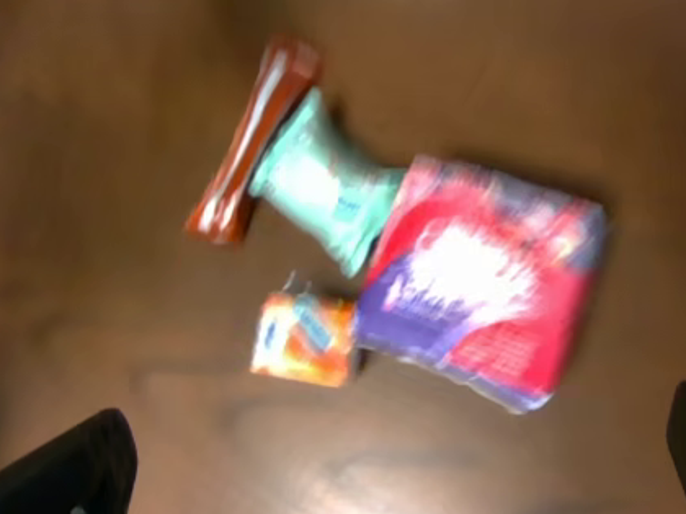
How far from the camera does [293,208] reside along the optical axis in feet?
1.317

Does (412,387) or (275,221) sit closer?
(412,387)

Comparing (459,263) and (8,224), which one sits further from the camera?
(8,224)

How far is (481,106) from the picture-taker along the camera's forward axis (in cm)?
39.4

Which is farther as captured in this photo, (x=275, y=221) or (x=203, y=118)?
(x=203, y=118)

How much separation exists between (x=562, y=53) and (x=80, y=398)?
1.588ft

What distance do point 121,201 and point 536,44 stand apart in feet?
1.245

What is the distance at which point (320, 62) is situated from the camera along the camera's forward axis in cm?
44.8

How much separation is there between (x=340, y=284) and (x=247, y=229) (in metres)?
0.096

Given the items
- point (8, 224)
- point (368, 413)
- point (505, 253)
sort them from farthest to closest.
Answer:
point (8, 224)
point (368, 413)
point (505, 253)

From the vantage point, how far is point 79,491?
0.266ft

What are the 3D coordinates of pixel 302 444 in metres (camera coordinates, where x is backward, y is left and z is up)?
(-0.399, 0.029, -0.139)

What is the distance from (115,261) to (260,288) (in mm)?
148

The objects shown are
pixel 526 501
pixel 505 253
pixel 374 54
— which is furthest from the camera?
pixel 374 54

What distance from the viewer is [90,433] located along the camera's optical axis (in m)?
0.085

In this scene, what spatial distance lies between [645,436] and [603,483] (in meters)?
0.040

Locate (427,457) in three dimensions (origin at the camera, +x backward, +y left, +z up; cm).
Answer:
(-36.7, -5.9, -13.9)

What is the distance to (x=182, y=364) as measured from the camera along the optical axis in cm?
44.6

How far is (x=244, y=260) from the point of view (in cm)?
44.2

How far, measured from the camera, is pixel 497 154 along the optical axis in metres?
0.384

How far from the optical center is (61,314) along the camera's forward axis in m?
0.497

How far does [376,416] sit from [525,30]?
1.023ft

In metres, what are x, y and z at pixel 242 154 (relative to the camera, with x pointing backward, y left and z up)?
(-0.431, 0.079, 0.083)
